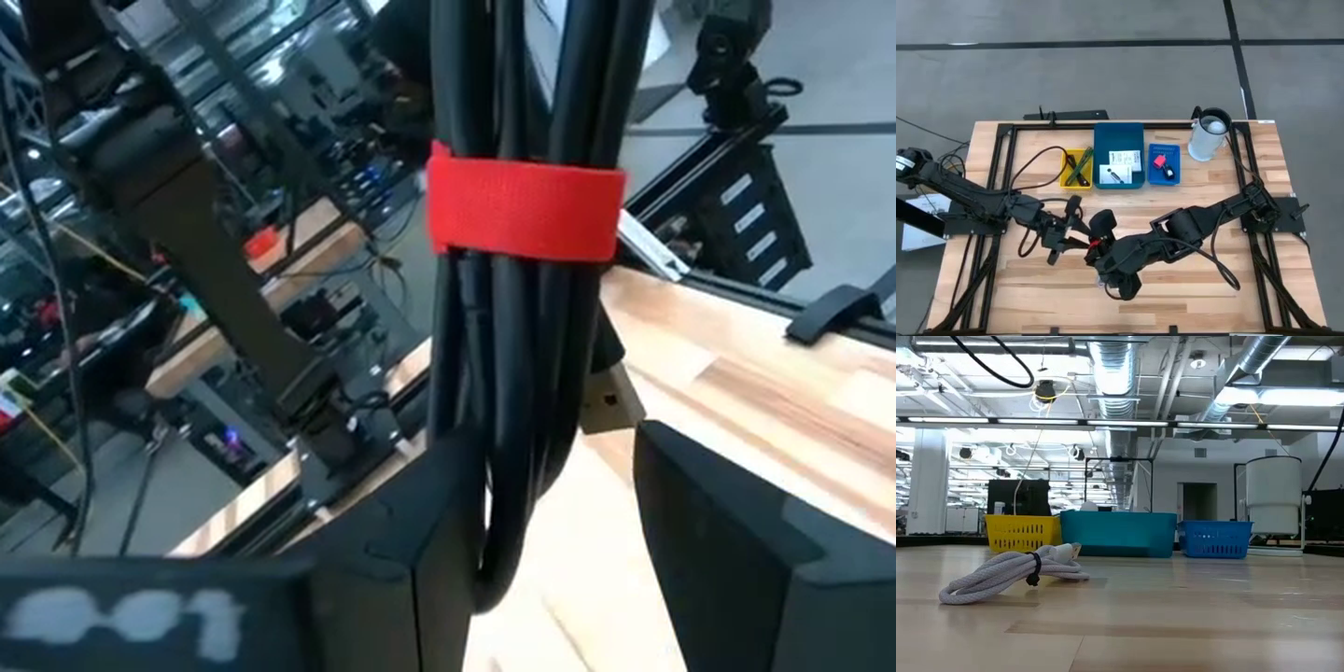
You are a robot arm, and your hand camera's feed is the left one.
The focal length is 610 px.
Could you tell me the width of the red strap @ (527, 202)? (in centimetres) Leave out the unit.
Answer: 1.3
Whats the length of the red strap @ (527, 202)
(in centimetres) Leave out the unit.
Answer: 2.9
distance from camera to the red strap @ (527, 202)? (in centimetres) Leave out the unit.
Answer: 8.4
